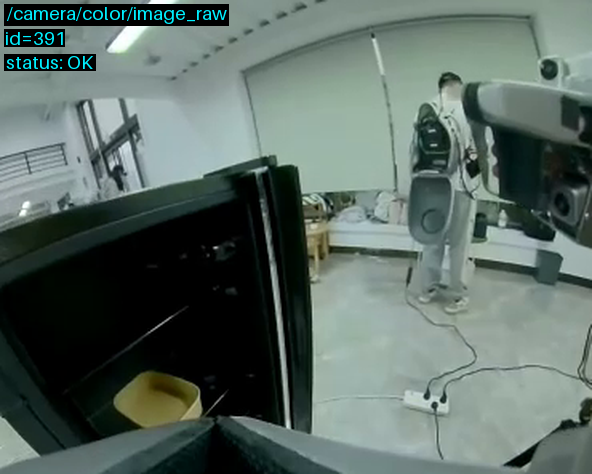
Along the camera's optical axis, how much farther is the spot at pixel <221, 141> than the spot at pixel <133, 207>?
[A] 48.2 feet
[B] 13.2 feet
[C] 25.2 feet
B
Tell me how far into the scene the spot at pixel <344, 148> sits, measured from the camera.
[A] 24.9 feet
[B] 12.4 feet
B
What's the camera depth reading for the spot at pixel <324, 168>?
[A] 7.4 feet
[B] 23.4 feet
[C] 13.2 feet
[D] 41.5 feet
C
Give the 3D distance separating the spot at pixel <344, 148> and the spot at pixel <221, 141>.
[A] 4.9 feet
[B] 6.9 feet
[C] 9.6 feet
B
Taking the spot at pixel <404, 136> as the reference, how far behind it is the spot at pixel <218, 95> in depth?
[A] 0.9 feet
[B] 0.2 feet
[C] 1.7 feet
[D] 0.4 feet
C
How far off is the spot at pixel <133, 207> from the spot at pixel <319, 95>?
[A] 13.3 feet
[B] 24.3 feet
A
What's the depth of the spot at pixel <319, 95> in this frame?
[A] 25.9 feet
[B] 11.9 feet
B
